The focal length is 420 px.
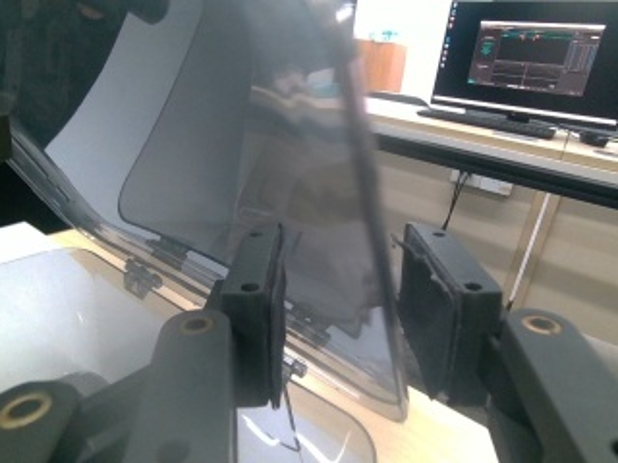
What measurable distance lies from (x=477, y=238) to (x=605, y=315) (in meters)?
0.394

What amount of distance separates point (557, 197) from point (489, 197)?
0.171 metres

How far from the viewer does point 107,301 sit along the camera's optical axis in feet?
0.877

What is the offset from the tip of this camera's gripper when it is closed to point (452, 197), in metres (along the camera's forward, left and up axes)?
(1.149, -0.424, 0.108)

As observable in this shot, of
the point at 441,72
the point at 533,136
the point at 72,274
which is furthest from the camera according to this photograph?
the point at 441,72

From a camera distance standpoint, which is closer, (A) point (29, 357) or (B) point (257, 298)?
(B) point (257, 298)

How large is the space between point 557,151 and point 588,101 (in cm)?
36.3

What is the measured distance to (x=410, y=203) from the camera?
1360 millimetres

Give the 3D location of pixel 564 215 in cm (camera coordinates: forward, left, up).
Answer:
(114.5, -70.2, 4.5)

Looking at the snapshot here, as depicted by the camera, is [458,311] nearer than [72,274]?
Yes

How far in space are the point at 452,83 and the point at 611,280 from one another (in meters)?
0.842

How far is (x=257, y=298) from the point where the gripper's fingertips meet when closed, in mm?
44

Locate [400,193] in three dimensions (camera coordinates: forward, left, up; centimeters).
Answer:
(137.2, -30.0, 12.3)

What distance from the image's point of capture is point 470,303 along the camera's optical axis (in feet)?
0.237

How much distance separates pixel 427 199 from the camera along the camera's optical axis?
4.330 ft

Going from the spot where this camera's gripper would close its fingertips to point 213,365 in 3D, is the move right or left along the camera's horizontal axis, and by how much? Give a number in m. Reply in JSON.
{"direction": "left", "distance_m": 0.022}

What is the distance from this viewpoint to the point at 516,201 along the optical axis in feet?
3.893

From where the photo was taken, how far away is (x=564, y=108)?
52.97 inches

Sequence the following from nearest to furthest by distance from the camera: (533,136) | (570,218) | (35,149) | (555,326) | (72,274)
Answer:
1. (555,326)
2. (35,149)
3. (72,274)
4. (570,218)
5. (533,136)

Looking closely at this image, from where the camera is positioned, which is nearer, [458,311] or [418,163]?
[458,311]

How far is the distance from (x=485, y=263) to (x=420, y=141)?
53.8cm

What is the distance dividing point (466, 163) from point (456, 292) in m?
0.891

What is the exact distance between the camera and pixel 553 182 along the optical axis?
81.2cm

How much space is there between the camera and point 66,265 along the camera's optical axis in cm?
26.4

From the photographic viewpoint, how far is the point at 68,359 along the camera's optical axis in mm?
289

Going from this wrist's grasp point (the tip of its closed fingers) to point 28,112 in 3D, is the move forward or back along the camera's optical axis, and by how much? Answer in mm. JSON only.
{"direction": "forward", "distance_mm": 88}

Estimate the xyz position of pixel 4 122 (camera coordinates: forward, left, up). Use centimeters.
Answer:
(19.2, 14.0, 5.0)
